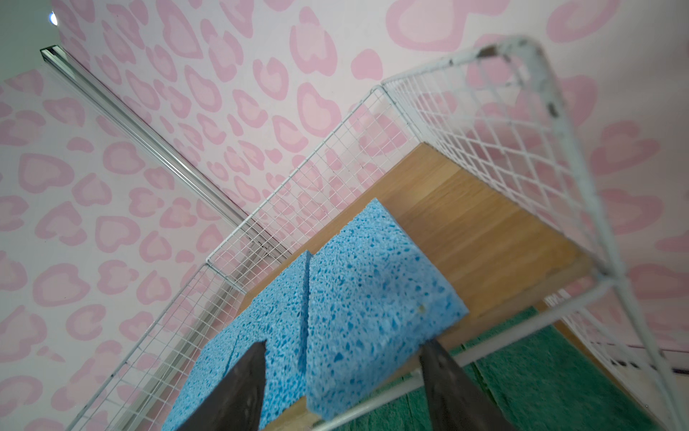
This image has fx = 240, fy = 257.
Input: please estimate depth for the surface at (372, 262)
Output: 5.1 inches.
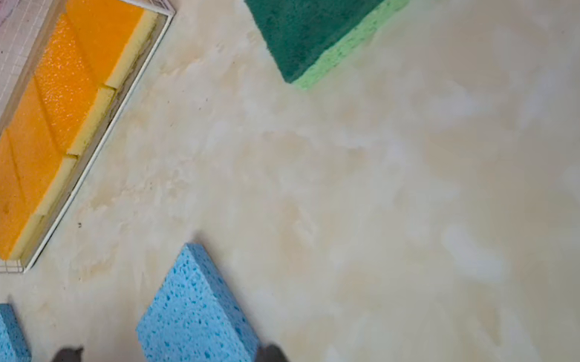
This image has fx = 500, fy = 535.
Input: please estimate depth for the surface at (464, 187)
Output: 9.2 inches.
